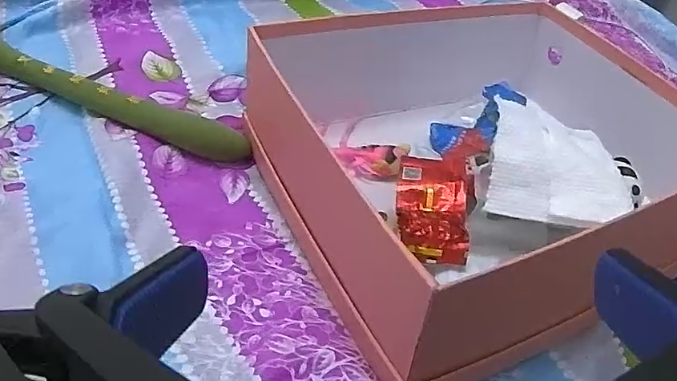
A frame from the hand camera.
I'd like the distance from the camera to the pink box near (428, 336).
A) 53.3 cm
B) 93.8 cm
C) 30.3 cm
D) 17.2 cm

C

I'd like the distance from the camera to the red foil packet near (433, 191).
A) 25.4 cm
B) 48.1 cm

B

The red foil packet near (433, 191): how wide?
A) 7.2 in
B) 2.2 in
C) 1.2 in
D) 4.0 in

B

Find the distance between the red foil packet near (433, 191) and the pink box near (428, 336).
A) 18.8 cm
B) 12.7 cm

A

